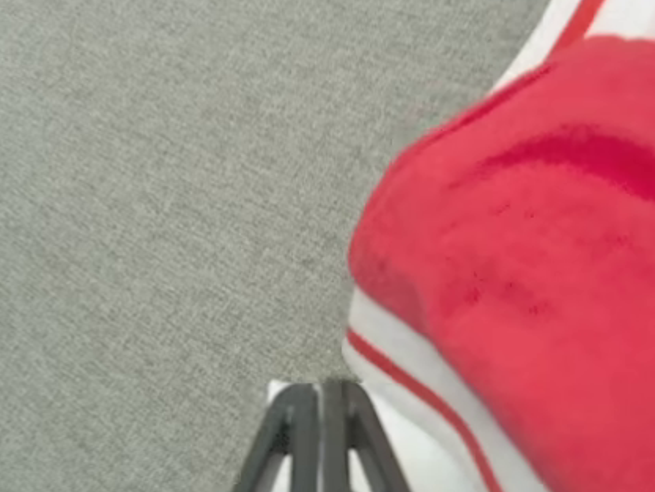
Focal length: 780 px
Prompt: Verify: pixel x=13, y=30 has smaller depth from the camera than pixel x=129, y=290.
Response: no

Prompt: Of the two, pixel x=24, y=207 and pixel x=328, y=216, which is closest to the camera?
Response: Pixel x=328, y=216 is the nearer one.

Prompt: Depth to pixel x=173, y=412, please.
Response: Depth: 17.9 centimetres.

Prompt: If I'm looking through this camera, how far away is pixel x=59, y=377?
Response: About 19.7 centimetres.

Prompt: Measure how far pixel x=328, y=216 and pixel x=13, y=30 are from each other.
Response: I get 16.0 centimetres.

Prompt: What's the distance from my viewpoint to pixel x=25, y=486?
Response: About 18.6 centimetres.

